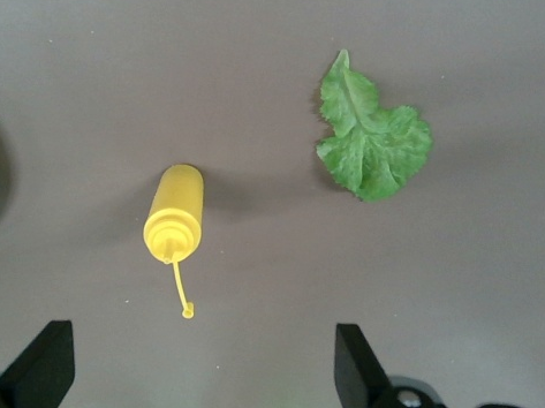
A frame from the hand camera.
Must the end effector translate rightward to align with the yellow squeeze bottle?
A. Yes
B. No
B
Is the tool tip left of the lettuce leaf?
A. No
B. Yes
B
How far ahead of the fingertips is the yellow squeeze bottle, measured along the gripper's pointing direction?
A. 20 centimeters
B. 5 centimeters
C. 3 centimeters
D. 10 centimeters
A
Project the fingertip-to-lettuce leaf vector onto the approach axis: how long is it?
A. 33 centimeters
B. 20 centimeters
A
